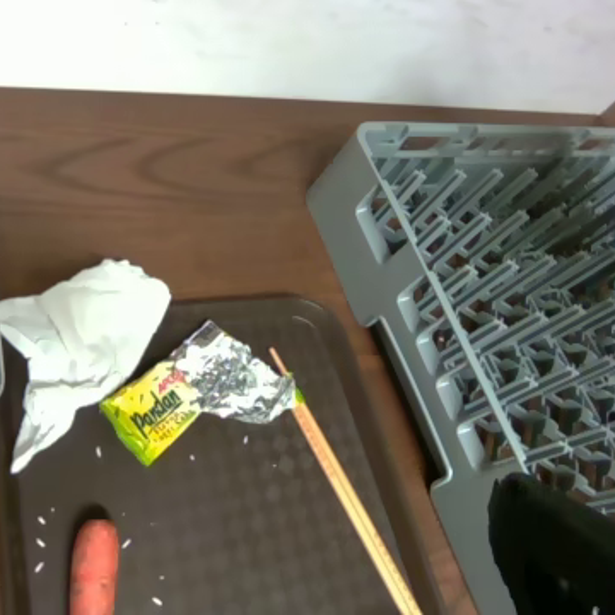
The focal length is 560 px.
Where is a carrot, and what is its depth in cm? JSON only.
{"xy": [96, 549], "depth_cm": 34.8}
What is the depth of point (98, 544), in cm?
35.0
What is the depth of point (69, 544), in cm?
36.5
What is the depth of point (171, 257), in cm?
50.4
